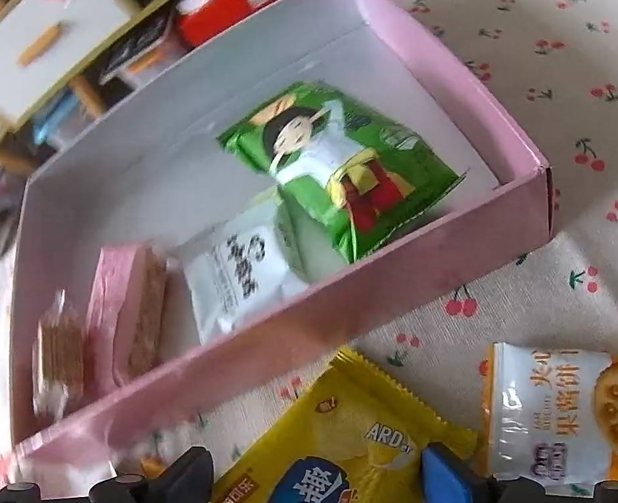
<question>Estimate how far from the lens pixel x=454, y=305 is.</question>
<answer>roughly 18.1 centimeters</answer>
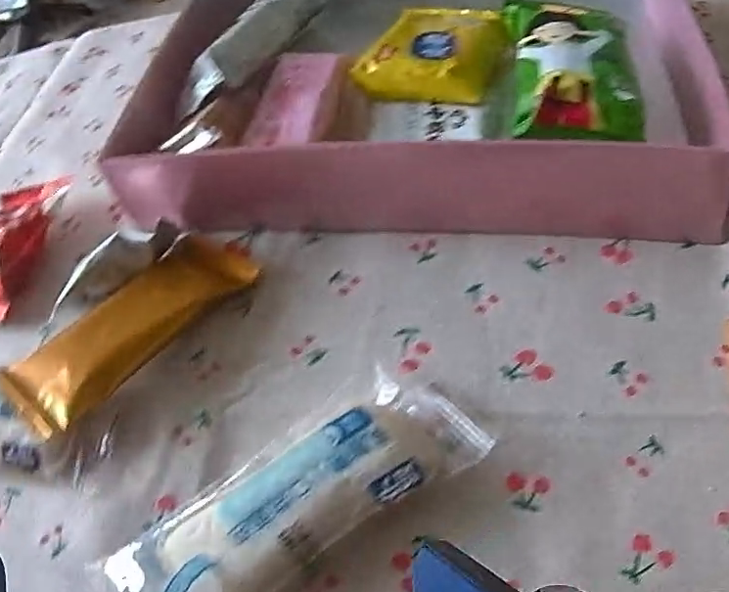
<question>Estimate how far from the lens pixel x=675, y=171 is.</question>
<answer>roughly 23.8 centimeters</answer>
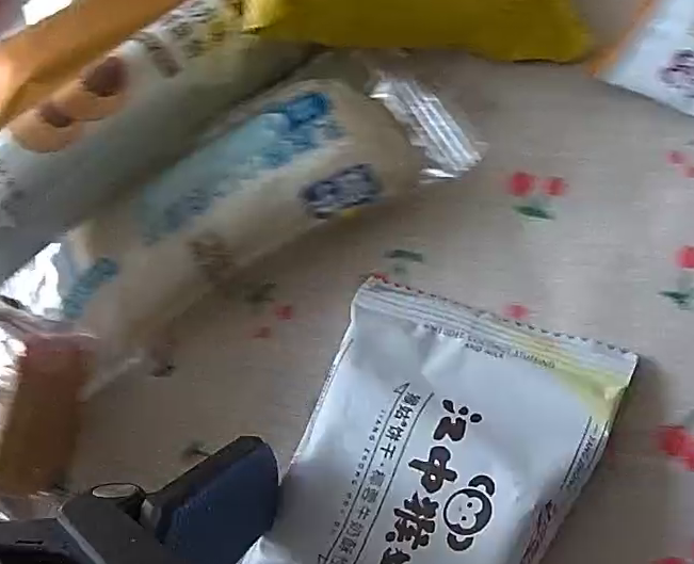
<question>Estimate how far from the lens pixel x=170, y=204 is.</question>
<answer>roughly 18.6 centimeters</answer>
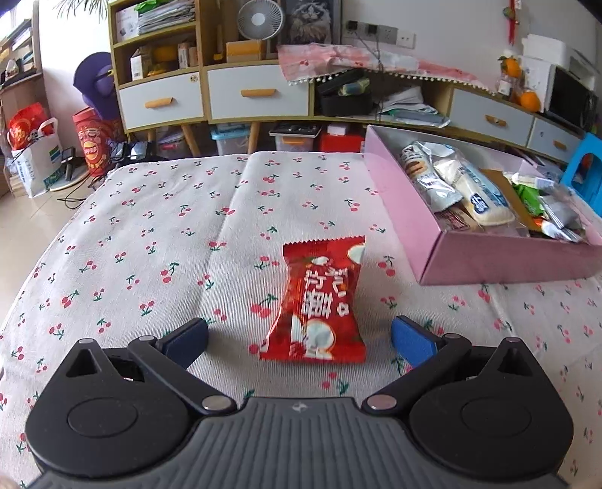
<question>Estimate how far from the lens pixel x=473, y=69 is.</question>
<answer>roughly 90.6 centimeters</answer>
